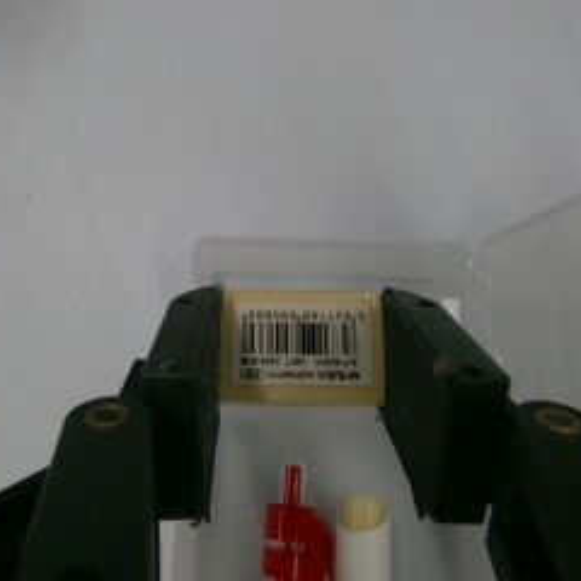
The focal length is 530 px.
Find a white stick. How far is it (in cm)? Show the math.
Position in the image: (366, 528)
Edges: (337, 537), (390, 537)
Apparent size = 390 - 337 = 53 px
True size: about 1.2 cm
Distance from the camera = focal length * true size / apparent size = 530 * 1.2 / 53 = 12.0 cm
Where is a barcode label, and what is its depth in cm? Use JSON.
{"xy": [298, 330], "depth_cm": 9.6}
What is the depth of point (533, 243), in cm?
15.1
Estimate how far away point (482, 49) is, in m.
0.186
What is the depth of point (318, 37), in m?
0.186
